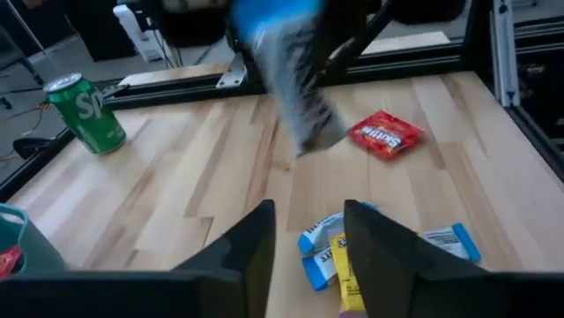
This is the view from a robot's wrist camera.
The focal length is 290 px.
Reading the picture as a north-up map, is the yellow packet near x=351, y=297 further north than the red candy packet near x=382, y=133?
No.
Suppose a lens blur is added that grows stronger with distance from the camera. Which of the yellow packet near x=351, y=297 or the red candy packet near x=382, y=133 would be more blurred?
The red candy packet.
